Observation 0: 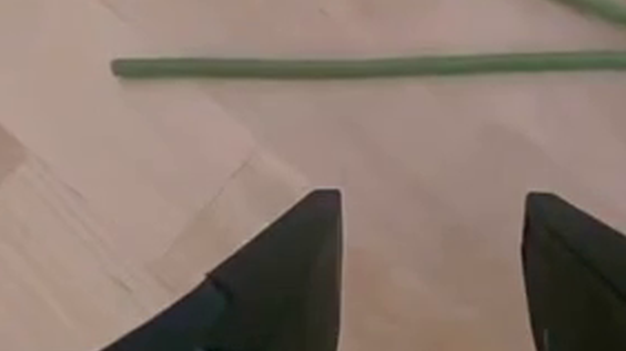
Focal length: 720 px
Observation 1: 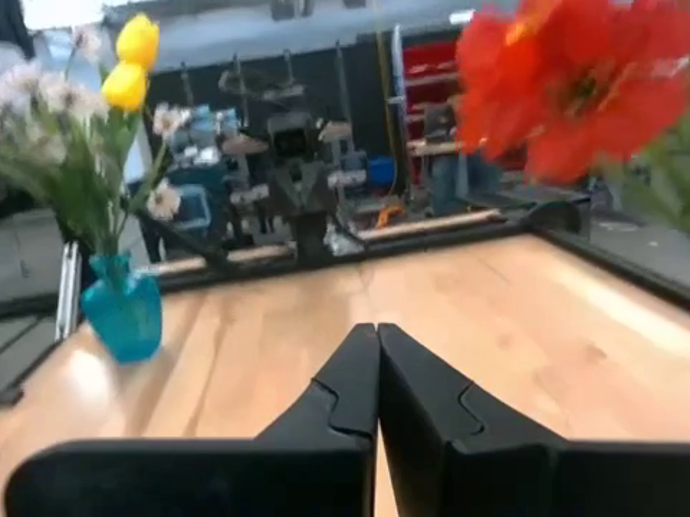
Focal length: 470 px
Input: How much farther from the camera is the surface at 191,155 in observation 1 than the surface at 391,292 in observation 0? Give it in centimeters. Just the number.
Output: 249.3
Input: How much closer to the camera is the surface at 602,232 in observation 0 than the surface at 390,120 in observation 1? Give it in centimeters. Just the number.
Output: 396.9
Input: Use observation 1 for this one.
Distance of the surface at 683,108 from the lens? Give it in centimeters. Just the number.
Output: 8.2
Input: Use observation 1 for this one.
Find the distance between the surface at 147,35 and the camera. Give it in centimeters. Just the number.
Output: 42.6
